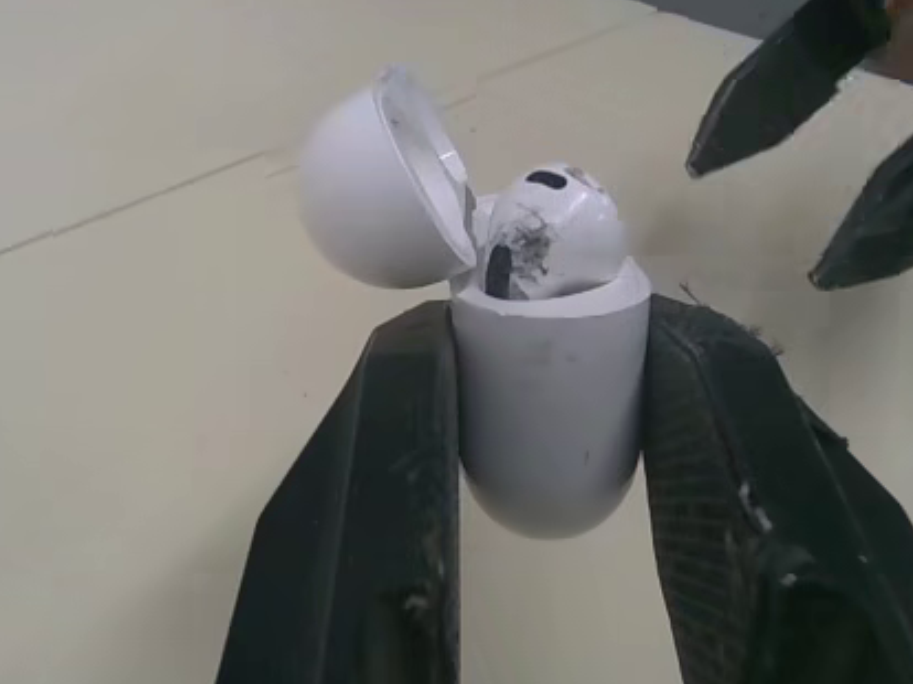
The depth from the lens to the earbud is 8 cm.
